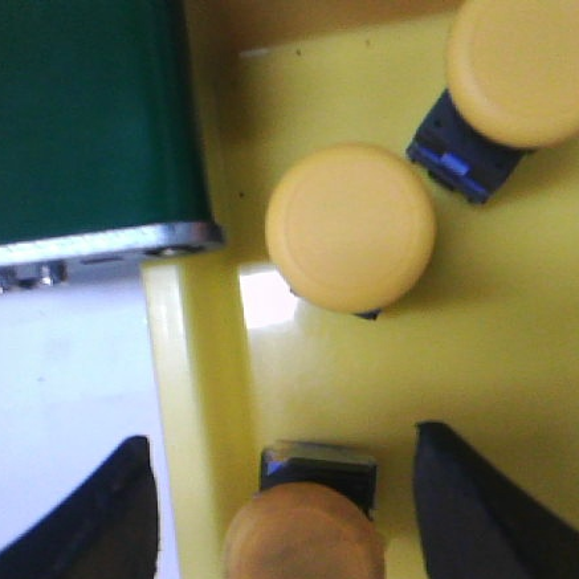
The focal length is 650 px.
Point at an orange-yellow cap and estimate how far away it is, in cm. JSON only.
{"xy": [302, 549], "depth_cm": 15.1}
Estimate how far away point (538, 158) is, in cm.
21.8
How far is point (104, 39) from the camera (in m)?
0.165
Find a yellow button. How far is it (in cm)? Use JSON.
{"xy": [535, 65], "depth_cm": 14.6}
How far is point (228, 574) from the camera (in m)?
0.154
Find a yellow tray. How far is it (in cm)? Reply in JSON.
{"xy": [550, 334], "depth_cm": 21.7}
